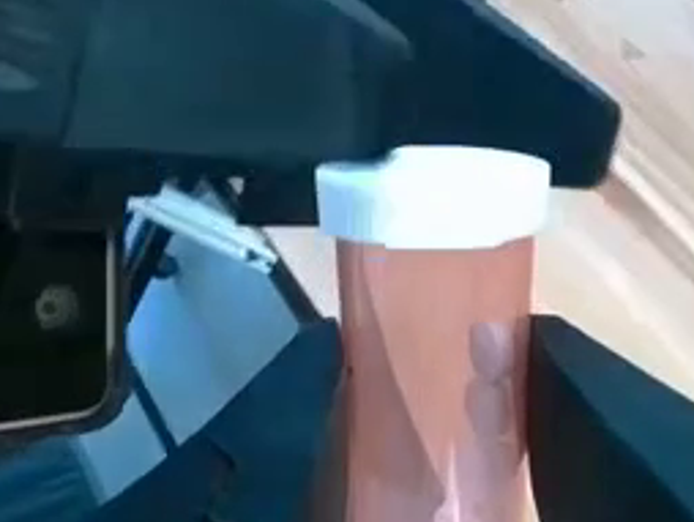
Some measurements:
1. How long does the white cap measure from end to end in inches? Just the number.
1.0
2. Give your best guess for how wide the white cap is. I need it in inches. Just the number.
0.4
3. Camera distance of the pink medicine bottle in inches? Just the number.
3.8
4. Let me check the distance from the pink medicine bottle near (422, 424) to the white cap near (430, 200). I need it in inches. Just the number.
1.0
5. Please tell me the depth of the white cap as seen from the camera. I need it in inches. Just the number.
3.6
